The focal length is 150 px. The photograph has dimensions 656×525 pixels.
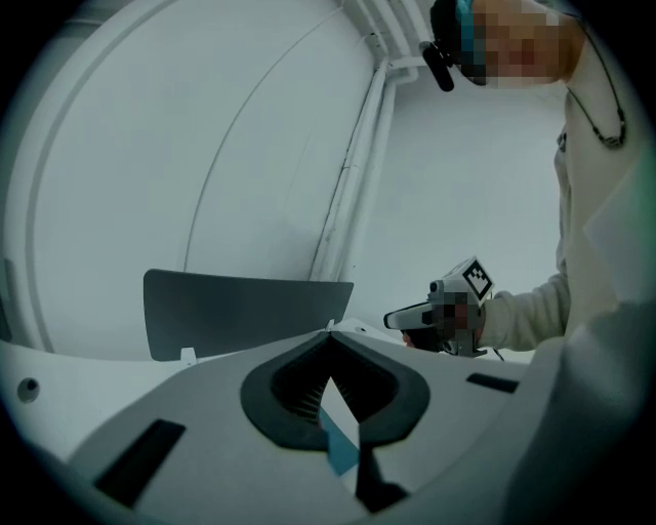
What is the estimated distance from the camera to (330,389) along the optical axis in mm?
389

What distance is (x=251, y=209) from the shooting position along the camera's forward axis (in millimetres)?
462

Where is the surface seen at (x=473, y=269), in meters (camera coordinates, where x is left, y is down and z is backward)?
(-0.239, 0.016, -0.202)

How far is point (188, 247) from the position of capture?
337mm

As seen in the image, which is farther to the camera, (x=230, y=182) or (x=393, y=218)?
(x=393, y=218)

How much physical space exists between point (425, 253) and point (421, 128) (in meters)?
1.030

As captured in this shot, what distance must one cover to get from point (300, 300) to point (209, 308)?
1.028 ft

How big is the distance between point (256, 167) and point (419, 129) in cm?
131.2

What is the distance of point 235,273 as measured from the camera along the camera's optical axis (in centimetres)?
46.5

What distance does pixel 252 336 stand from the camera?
432 mm

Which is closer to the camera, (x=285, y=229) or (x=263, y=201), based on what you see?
(x=263, y=201)

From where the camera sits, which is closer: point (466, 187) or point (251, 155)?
point (251, 155)

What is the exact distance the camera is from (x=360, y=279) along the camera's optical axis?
103.3cm

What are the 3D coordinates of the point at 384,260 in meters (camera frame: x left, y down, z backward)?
(-0.363, 0.009, -0.968)

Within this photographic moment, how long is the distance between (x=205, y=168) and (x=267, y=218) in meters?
0.251

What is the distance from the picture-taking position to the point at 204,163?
30.9 cm

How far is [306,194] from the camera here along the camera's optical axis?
0.630 m

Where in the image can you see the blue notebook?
[337, 449]
